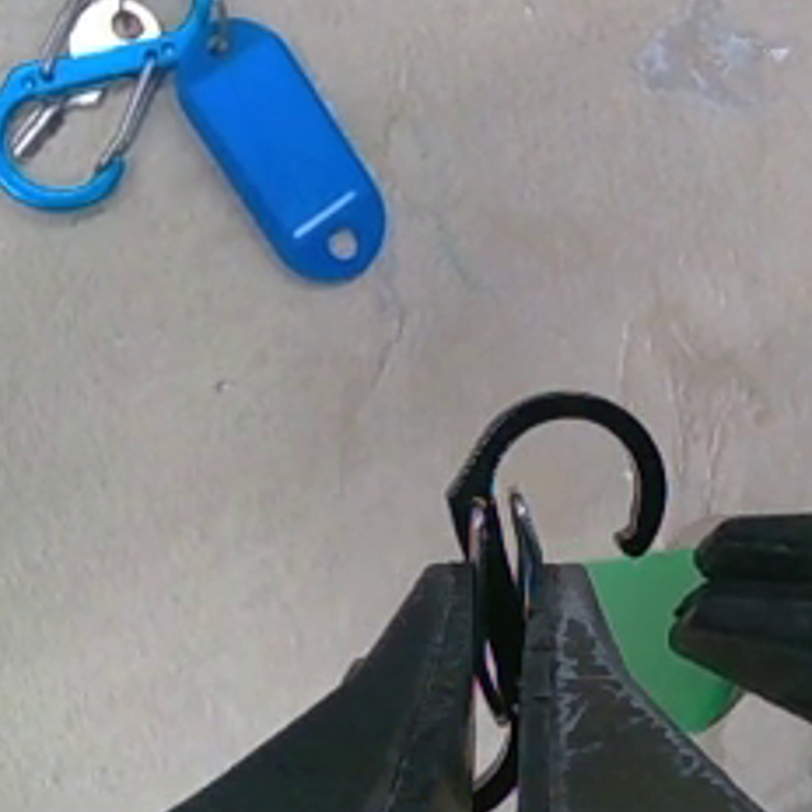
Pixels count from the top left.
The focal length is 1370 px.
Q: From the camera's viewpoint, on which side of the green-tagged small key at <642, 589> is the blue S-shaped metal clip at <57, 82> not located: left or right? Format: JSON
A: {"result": "right"}
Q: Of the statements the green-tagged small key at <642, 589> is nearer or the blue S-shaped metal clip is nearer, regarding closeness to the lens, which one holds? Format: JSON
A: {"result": "the green-tagged small key is nearer"}
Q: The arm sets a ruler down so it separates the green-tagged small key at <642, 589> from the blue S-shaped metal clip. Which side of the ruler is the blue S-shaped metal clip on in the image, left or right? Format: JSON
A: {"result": "left"}
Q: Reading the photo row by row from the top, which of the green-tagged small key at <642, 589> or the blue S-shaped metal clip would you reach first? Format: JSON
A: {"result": "the blue S-shaped metal clip"}
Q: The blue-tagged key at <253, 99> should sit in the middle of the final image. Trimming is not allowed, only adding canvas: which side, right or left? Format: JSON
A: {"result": "left"}
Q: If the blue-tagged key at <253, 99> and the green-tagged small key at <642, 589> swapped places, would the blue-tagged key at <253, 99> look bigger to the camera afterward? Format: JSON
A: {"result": "yes"}
